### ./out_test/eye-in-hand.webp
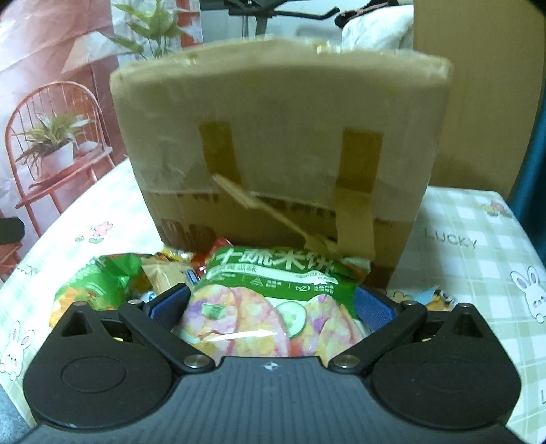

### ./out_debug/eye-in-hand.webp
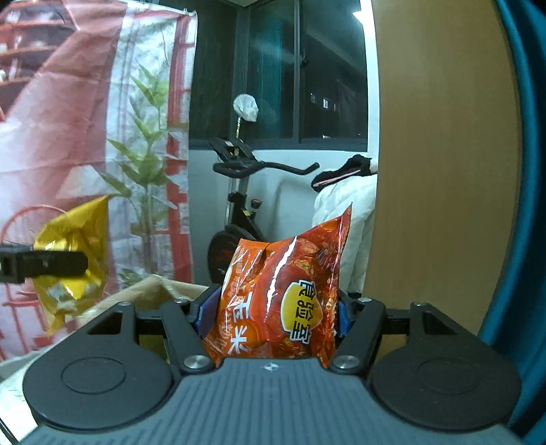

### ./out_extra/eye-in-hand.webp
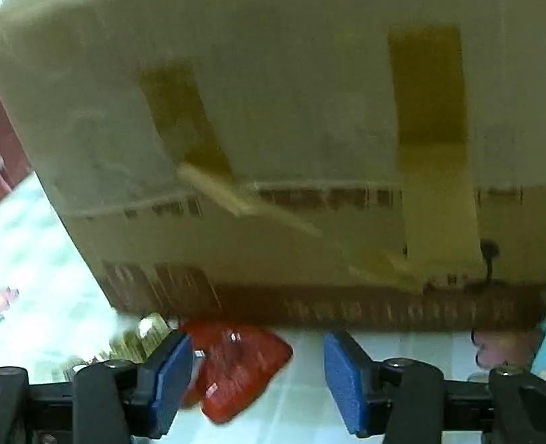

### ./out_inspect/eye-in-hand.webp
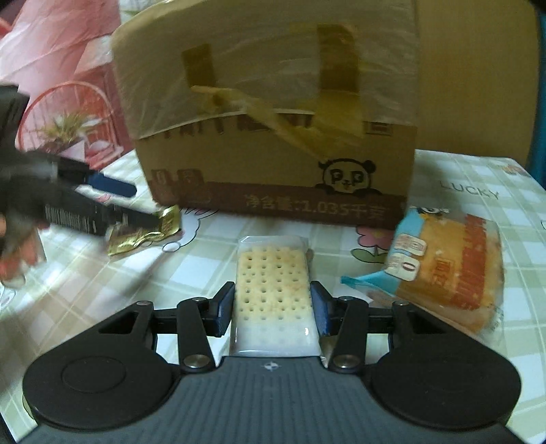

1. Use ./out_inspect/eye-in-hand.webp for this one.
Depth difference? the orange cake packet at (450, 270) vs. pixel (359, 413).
Roughly 7.0 cm farther from the camera.
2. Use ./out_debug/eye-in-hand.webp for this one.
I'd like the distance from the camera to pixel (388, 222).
The camera is 55.2 cm from pixel (388, 222).
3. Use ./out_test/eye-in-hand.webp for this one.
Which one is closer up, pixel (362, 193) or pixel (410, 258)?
Pixel (362, 193) is in front.
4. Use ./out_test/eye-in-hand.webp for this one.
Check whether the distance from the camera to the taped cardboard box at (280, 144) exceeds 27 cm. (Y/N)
N
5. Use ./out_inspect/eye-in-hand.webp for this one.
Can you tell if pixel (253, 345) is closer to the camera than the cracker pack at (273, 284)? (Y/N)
Y
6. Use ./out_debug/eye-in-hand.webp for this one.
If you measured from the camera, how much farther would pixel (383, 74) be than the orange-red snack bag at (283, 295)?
It's 37.9 cm farther away.
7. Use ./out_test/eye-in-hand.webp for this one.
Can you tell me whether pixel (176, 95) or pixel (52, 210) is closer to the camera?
Looks like pixel (176, 95).
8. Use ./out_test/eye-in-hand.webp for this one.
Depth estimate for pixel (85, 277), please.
I'd say 15.5 cm.
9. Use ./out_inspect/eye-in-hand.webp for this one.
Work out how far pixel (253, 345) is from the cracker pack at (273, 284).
Approximately 3.6 cm.
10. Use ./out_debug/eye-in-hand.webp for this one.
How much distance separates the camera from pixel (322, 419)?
Close to 3.8 cm.
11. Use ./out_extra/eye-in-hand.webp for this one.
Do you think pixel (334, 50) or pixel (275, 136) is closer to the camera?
It's pixel (334, 50).
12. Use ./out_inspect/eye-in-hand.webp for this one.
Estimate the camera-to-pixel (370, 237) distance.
That's 19.9 cm.
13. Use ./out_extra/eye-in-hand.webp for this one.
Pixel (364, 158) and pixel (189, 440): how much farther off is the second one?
3.9 cm.
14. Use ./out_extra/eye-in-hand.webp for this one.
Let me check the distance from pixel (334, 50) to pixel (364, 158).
I get 4.7 cm.
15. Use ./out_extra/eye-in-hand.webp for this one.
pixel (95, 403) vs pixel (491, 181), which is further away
Pixel (491, 181) is further.
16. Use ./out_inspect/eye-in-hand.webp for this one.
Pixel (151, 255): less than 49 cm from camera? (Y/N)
Y
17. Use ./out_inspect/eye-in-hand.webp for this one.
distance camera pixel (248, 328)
10.9 cm.
